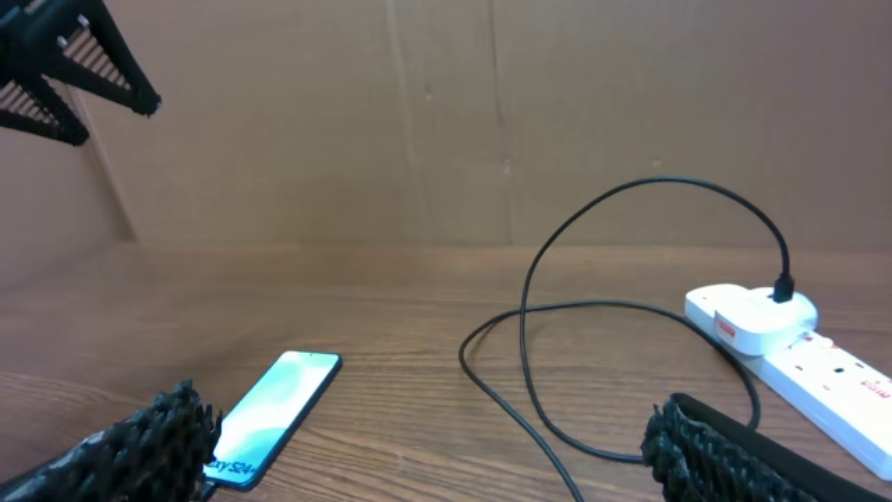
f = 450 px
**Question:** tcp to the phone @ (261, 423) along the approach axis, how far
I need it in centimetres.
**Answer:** 23

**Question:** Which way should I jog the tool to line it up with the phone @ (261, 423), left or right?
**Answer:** left

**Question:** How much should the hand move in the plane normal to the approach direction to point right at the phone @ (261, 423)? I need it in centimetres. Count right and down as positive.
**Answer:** (-16, 24)

